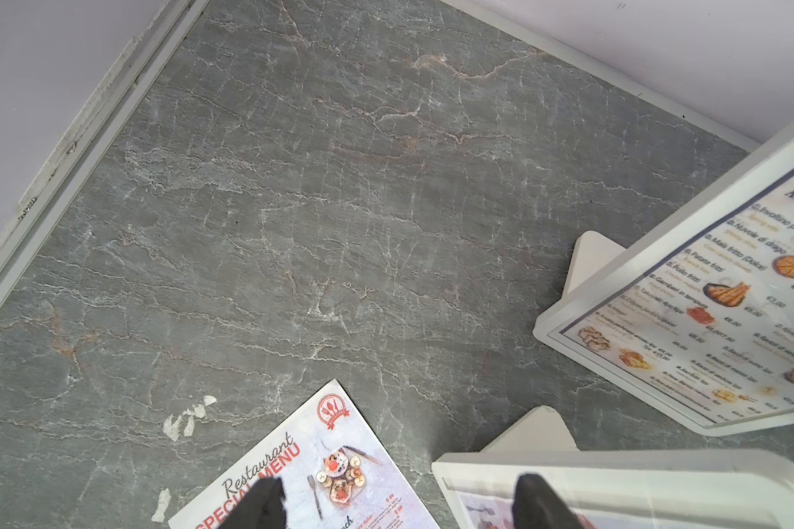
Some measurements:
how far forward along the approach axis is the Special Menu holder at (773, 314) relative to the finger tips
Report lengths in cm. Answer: 12.6 centimetres
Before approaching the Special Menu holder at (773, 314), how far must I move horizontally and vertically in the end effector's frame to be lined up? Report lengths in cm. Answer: right by 21.3 centimetres, then down by 3.0 centimetres
